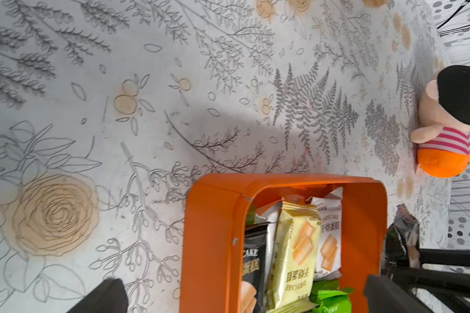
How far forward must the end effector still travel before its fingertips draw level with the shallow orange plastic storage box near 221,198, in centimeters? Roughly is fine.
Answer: 6
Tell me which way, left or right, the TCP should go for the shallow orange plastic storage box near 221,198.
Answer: left
